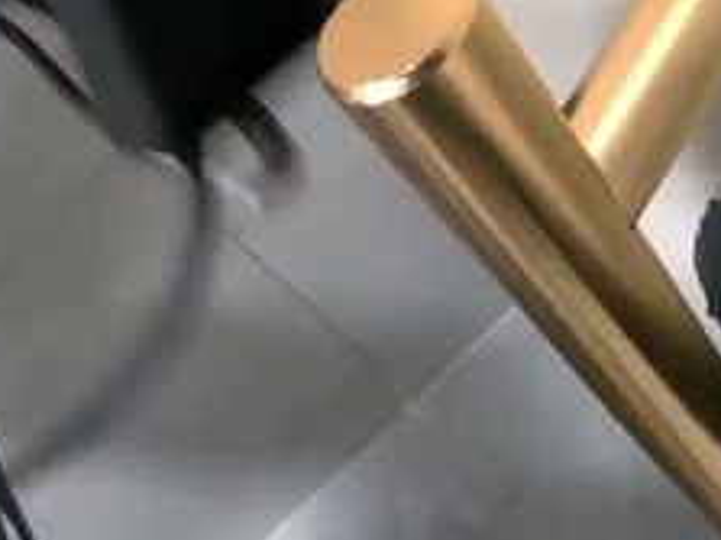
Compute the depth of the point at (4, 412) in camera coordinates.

about 0.789 m

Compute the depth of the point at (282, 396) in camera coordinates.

about 0.878 m

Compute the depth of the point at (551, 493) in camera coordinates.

about 0.898 m

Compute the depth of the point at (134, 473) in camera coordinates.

about 0.875 m

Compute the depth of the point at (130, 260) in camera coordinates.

about 0.748 m

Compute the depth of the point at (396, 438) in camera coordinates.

about 0.987 m

